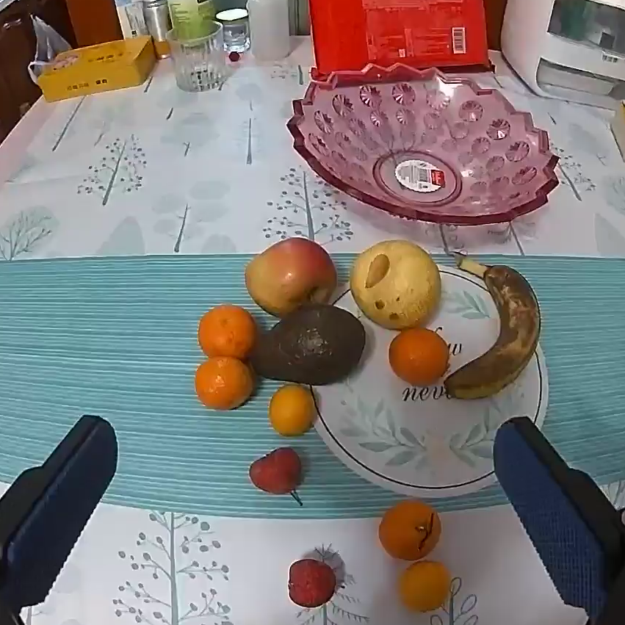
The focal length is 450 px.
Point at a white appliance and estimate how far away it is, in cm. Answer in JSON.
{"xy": [587, 15], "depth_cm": 46.5}
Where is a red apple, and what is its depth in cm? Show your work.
Position in the image: (289, 275)
Edges: (247, 290), (332, 260)
Apparent span = sqrt((332 - 247)**2 + (290 - 260)**2) = 90 px
Physical span ~ 6.8 cm
Distance from the camera = focal length * physical span / apparent span = 450 * 6.8 / 90 = 34.0 cm
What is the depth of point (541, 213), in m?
0.443
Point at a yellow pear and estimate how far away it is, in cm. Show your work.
Position in the image: (395, 283)
Edges: (349, 284), (441, 284)
Apparent span = 441 - 349 = 92 px
Physical span ~ 7.0 cm
Distance from the camera = focal length * physical span / apparent span = 450 * 7.0 / 92 = 34.2 cm
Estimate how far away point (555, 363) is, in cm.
34.0
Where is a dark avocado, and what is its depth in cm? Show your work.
Position in the image: (307, 345)
Edges: (259, 335), (364, 351)
Apparent span = sqrt((364 - 259)**2 + (351 - 335)**2) = 106 px
Physical span ~ 7.6 cm
Distance from the camera = focal length * physical span / apparent span = 450 * 7.6 / 106 = 32.3 cm
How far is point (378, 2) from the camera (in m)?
0.519
